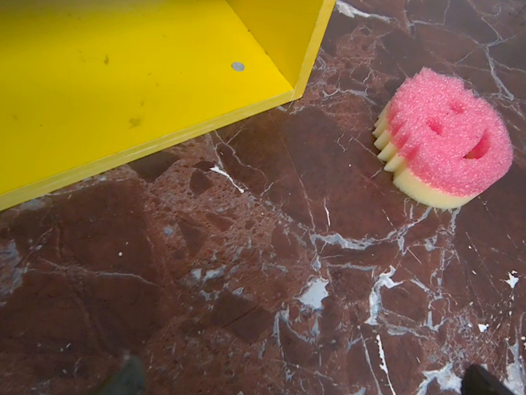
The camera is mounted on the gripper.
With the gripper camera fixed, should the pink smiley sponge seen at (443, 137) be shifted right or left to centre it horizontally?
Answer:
left
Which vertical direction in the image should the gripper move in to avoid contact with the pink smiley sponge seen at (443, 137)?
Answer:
down
